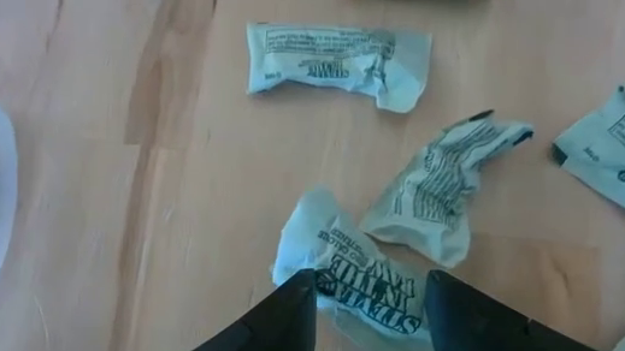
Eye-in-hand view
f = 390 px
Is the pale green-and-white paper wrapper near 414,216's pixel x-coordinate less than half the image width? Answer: no
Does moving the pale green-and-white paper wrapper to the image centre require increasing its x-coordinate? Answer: no
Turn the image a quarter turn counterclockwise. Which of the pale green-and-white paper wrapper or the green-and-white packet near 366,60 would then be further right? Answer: the pale green-and-white paper wrapper
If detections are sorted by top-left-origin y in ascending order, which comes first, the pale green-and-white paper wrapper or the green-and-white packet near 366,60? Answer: the green-and-white packet
